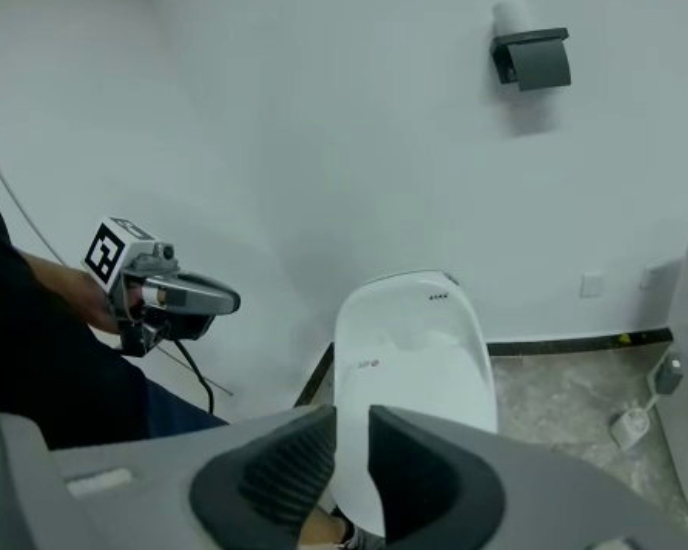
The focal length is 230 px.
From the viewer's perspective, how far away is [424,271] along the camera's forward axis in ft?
1.957

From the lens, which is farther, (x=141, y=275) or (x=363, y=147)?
(x=363, y=147)

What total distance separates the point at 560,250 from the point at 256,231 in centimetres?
120.1

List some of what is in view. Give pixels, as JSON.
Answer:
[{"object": "black paper holder", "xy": [532, 57]}]

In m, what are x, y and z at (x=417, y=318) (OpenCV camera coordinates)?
(0.199, 0.116, 0.607)

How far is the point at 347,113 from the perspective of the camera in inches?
25.41

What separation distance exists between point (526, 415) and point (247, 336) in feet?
3.814

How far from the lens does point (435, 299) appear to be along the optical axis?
1.870 ft

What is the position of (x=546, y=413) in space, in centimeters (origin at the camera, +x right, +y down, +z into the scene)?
(73.8, 49.4, 59.2)

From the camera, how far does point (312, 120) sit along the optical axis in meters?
0.699

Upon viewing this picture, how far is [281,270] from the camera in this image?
116.0cm

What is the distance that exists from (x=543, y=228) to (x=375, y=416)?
799 mm

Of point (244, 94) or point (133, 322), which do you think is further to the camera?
point (244, 94)

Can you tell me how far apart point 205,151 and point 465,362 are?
1197 mm

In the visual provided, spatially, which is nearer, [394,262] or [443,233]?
[443,233]

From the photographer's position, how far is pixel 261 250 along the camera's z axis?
3.501ft

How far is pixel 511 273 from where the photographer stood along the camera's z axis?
27.46 inches

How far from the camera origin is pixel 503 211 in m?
0.614
